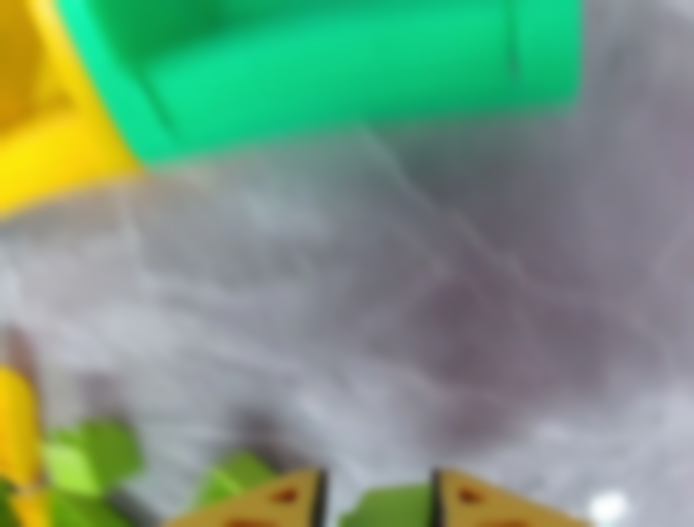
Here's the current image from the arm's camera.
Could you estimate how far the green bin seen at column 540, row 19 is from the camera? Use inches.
~3.2 inches
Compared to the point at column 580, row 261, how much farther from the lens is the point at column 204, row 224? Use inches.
~1.4 inches
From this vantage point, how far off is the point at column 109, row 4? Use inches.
~3.6 inches
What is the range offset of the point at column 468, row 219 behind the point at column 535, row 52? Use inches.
~1.7 inches
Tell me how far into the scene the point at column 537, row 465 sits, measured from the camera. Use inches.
~4.8 inches
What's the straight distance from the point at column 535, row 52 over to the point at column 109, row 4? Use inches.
~4.1 inches
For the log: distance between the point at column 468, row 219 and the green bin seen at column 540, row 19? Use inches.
~2.5 inches
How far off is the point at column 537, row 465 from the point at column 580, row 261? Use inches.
~2.5 inches
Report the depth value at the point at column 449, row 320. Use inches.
~5.1 inches
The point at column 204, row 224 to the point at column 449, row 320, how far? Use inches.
~3.4 inches
